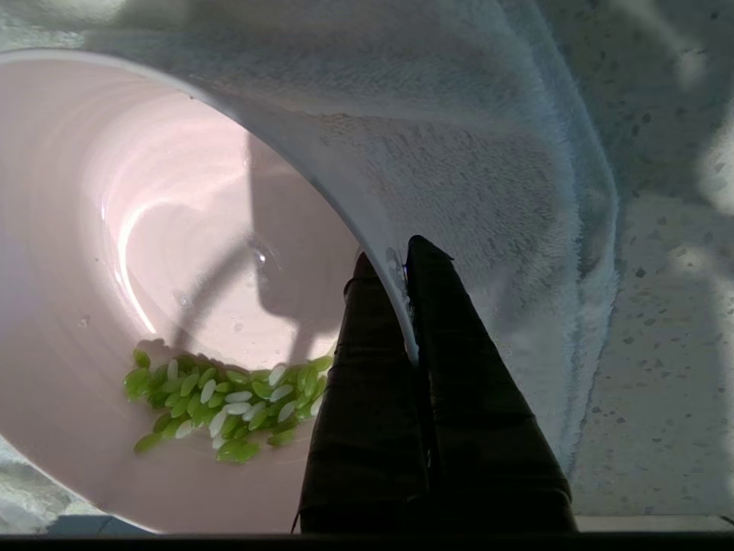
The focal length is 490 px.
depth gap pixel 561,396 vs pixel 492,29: 4.6 centimetres
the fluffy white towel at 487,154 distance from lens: 14.3 centimetres
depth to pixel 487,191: 14.9 centimetres
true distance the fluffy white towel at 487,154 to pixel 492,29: 3.2 centimetres
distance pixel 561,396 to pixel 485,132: 9.7 centimetres
